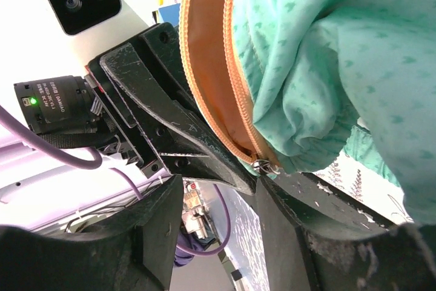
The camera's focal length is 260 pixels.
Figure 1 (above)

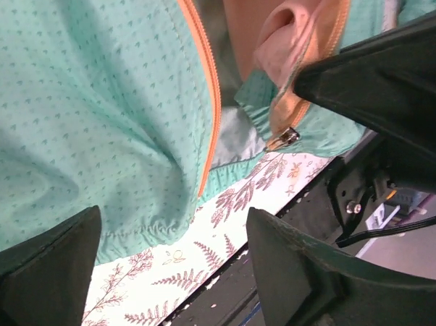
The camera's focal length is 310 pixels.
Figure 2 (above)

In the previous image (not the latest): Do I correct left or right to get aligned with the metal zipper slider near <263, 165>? Right
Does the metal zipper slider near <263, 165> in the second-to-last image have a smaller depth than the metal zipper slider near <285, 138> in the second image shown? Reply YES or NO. YES
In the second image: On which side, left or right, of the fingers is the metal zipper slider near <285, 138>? Right
